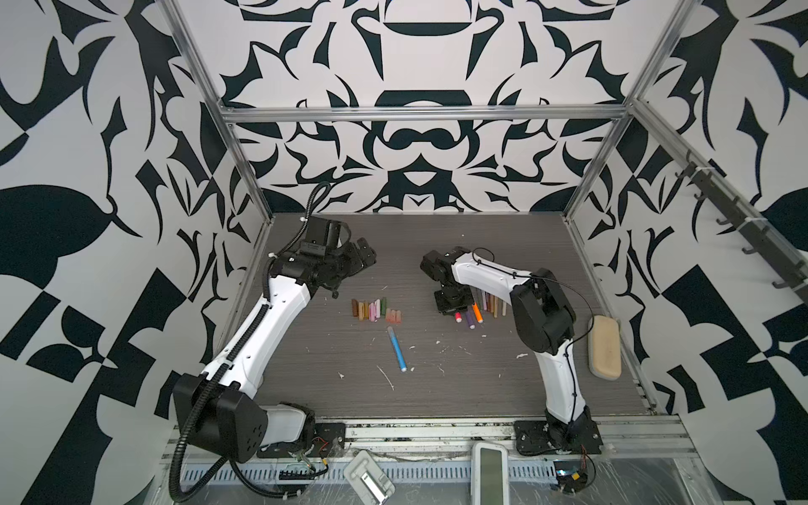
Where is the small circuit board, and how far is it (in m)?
(568, 474), 0.719 m
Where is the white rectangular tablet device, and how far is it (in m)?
(490, 479), 0.666 m
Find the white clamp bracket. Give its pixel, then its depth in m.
(363, 474), 0.688 m
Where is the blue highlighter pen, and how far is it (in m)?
(392, 335), 0.906 m
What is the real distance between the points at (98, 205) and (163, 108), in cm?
29.8
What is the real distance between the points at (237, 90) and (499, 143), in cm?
81.2
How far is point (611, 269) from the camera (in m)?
1.039
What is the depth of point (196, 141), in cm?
88.7
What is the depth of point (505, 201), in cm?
123.5
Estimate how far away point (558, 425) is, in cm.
66.4
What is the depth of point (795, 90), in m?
0.553
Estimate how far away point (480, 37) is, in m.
0.812
